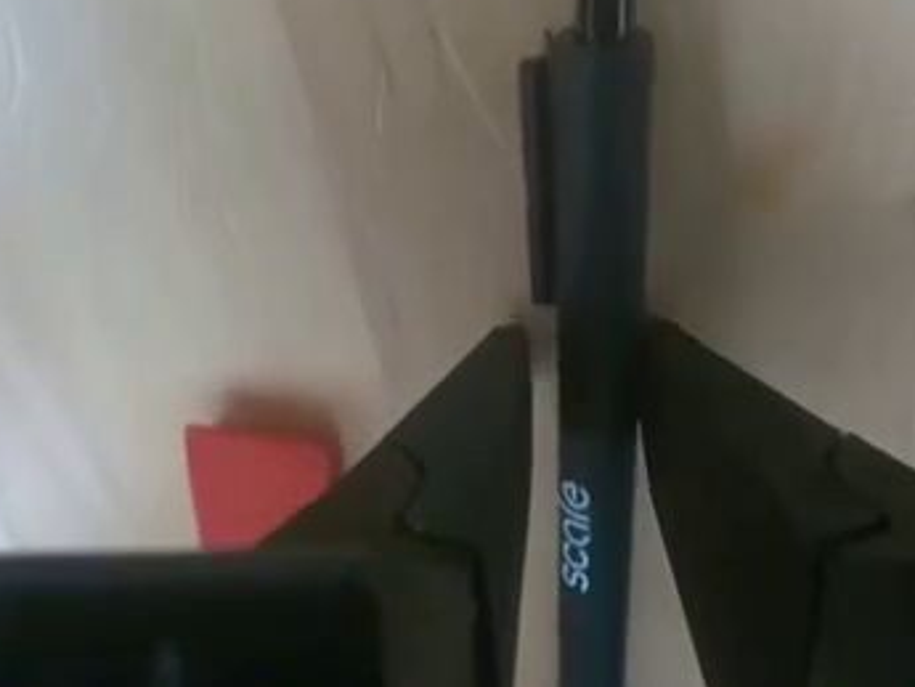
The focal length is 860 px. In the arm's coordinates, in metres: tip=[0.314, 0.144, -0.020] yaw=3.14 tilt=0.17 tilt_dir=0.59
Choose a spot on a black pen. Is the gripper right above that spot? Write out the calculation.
Black pen: pixel (587, 248)
Where the gripper would land: (590, 366)
Offset right in the image ≈ 0.000 m
Offset up in the image ≈ 0.024 m
Image right, in the arm's axes = (cos(yaw), sin(yaw)) = (cos(3.14), sin(3.14)) = (-1.000, 0.002)
Image up, in the arm's axes = (-sin(yaw), cos(yaw)) = (-0.002, -1.000)
Move = offset right × image right + offset up × image up = 0.000 × (-1.000, 0.002) + 0.024 × (-0.002, -1.000) = (0.000, -0.024) m
Goal = tip + move = (0.314, 0.144) + (0.000, -0.024) = (0.314, 0.120) m
Distance to move = √(0.000² + (-0.024)²) = 0.024 m
Lined up (within 0.02 m)? 0.024 ≥ 0.02, so no
